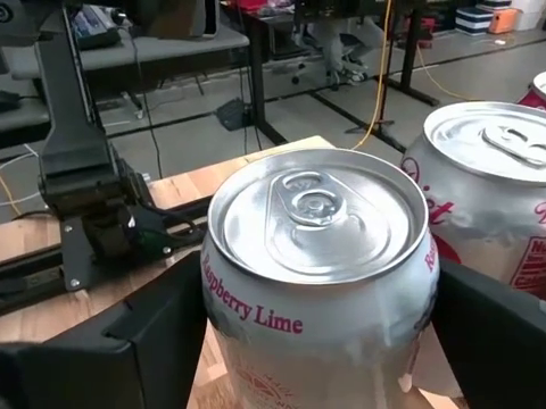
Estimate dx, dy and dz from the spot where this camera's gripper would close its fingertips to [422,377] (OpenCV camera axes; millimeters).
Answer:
(53, 61, 57)

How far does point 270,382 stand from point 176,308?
0.098 ft

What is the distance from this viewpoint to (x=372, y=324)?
0.254ft

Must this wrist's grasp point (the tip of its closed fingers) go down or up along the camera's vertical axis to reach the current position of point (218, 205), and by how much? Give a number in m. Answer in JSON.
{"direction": "up", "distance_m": 0.019}

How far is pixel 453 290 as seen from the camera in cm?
8.7

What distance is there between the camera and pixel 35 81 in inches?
31.13

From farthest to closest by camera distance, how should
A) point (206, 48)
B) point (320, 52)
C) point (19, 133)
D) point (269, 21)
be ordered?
point (320, 52) > point (269, 21) > point (206, 48) > point (19, 133)

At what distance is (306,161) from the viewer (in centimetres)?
10.6

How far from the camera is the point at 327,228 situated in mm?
86

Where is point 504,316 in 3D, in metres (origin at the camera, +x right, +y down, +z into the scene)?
(0.046, 0.022, 0.070)

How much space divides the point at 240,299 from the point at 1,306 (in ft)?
1.531

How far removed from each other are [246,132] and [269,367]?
2.597 metres

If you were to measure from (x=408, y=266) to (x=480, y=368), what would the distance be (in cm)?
2.7

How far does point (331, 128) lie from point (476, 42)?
9.005 ft

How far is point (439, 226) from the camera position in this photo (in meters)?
0.117

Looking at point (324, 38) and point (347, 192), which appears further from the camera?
point (324, 38)

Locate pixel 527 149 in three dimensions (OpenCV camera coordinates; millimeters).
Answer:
(81, -18, 112)

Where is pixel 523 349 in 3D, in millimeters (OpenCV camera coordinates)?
(46, 27, 65)

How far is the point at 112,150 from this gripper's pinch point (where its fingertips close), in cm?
35.4

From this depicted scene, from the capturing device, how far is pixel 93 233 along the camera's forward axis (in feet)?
1.432

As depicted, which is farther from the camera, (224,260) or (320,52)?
(320,52)

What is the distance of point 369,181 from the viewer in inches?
3.91

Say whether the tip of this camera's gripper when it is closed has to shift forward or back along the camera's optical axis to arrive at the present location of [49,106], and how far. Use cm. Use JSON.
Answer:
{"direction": "forward", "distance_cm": 28.2}

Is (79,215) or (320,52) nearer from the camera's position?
(79,215)

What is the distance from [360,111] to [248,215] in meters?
2.854

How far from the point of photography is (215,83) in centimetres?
337.7

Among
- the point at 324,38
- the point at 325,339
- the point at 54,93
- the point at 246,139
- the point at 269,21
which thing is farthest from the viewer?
the point at 324,38
